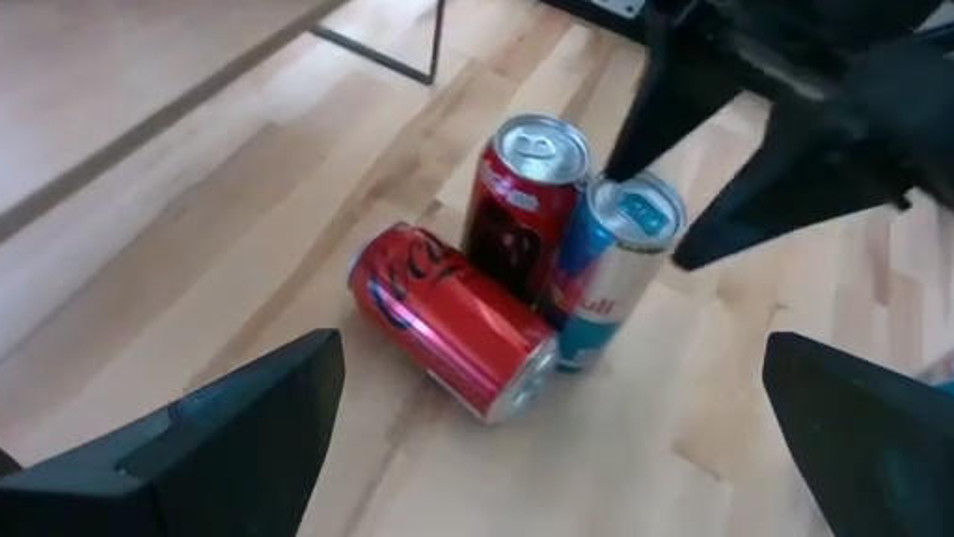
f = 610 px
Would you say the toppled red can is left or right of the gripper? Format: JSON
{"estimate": "left"}
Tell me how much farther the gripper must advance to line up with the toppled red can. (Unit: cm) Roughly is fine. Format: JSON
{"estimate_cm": 20}
